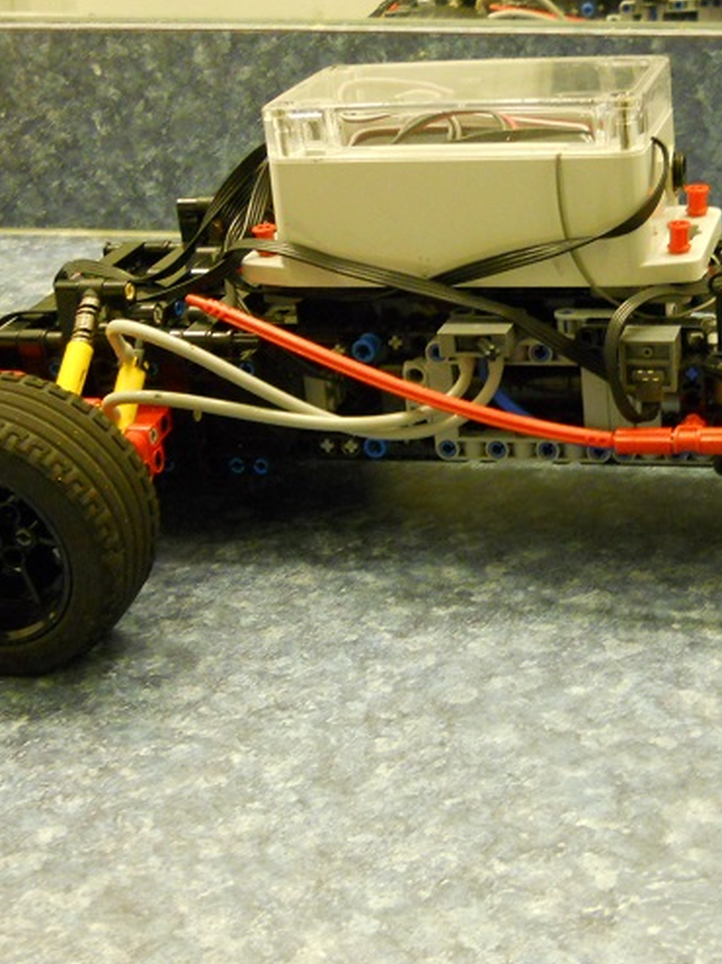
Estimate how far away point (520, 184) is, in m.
0.499
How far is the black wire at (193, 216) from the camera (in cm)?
54.3
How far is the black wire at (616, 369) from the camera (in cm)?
49.7
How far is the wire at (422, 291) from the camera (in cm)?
51.3
